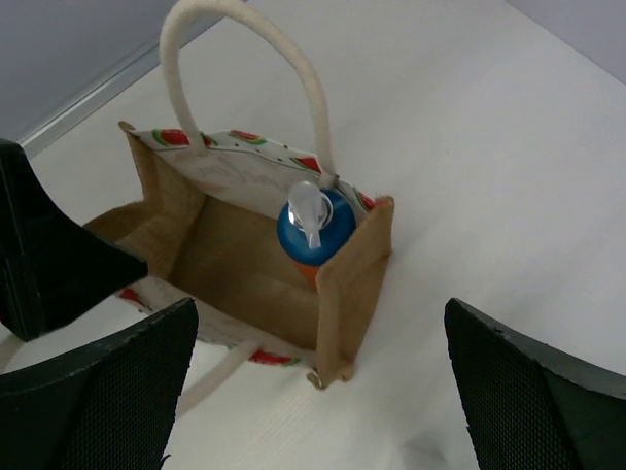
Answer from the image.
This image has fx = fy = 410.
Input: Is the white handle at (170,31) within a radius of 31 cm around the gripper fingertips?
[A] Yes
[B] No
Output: A
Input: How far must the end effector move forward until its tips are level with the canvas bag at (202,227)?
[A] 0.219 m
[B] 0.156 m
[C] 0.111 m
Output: A
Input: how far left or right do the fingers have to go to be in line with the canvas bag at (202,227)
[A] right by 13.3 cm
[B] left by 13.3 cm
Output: B
